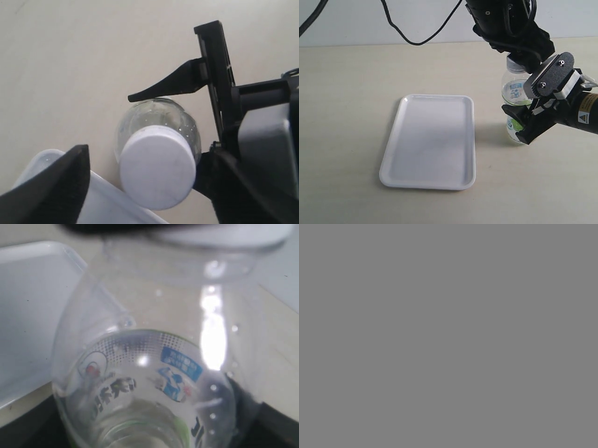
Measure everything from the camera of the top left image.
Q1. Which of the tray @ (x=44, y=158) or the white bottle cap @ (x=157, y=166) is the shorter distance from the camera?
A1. the white bottle cap

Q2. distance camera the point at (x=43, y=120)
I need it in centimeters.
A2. 34.5 cm

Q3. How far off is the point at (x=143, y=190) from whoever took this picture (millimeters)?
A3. 112 mm

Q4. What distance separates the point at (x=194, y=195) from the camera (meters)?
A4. 0.329 m

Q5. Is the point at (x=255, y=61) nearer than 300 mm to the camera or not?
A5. no

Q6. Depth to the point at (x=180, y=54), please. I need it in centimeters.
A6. 36.9 cm

